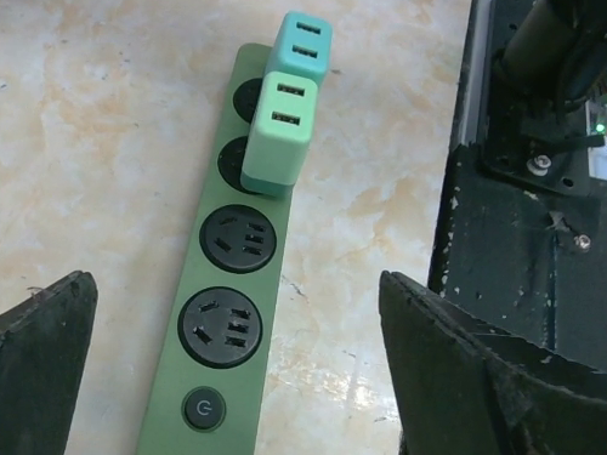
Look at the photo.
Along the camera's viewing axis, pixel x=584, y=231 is 13.2 inches out.
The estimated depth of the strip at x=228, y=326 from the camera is 8.9 inches.
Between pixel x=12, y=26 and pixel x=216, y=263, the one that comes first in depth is pixel x=216, y=263.
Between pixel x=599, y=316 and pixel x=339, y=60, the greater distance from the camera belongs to pixel x=339, y=60.
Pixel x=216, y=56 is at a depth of 13.7 inches.
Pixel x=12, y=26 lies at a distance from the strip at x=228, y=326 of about 10.0 inches.
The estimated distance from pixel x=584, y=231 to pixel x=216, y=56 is 10.0 inches.
